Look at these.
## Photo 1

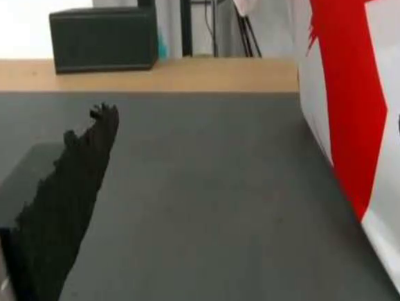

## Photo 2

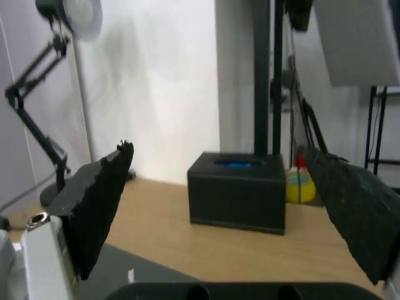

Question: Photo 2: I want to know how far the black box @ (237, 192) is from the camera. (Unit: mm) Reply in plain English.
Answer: It's roughly 418 mm from the lens.

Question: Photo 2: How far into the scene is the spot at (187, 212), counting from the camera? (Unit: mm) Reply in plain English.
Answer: 503 mm.

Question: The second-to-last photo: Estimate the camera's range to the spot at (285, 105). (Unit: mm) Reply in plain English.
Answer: About 517 mm from the camera.

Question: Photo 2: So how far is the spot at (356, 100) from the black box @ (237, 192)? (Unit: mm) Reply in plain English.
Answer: Just about 2432 mm.

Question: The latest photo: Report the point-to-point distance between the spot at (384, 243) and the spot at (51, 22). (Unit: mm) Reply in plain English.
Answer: It comes to 693 mm.

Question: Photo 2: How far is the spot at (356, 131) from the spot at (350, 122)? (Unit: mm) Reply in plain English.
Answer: About 98 mm.

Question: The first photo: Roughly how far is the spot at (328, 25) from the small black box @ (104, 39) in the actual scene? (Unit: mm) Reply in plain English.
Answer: My estimate is 578 mm.

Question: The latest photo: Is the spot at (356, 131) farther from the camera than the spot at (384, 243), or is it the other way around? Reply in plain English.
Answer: The spot at (356, 131) sits farther back.

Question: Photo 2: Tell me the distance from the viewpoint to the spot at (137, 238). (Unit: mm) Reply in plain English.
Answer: It's roughly 425 mm from the lens.

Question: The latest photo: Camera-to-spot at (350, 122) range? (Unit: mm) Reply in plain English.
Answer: I'd estimate 2233 mm.

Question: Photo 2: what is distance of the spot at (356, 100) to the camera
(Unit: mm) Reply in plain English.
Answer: Its depth is about 2167 mm.

